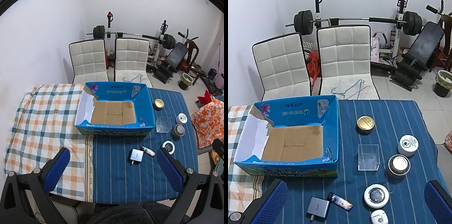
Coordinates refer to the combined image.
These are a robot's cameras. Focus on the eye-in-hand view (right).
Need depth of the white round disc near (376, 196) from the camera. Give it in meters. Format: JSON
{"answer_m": 0.497}

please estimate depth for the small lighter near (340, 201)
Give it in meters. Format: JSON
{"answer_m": 0.491}

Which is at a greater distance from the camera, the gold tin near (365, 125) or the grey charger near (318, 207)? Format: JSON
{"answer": "gold tin"}

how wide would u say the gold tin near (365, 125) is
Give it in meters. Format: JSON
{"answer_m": 0.071}

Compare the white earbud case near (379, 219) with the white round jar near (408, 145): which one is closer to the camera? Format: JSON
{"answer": "white earbud case"}

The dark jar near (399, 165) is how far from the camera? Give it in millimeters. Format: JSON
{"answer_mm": 526}

